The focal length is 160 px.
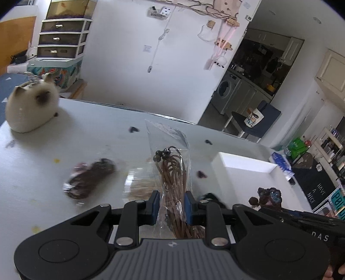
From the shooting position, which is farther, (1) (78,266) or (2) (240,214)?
(2) (240,214)

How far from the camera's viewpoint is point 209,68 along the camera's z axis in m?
1.176

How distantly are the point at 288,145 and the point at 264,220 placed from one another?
2.339 meters

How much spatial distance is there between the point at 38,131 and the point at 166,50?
1088mm

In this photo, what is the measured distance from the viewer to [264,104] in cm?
155.0

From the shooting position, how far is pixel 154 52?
40.69 inches

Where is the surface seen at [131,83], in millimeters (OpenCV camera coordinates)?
(-331, -605, 1193)

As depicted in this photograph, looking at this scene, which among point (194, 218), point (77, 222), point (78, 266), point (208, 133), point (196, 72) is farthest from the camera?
point (196, 72)

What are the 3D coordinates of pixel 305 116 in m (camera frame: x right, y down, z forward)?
(1.662, -0.514, 1.424)

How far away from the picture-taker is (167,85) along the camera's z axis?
1.255 meters

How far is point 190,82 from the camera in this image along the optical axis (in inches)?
49.73

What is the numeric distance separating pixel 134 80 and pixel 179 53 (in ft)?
1.412

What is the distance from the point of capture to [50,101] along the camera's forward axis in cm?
31.9

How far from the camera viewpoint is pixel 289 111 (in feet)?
5.131

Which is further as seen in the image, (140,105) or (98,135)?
(140,105)

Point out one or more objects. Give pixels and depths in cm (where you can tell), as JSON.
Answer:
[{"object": "black scrunchie", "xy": [210, 197]}, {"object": "open white box", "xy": [243, 172], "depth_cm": 50.2}]

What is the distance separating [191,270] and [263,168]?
23.61 inches

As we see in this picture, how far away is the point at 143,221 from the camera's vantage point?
95 millimetres
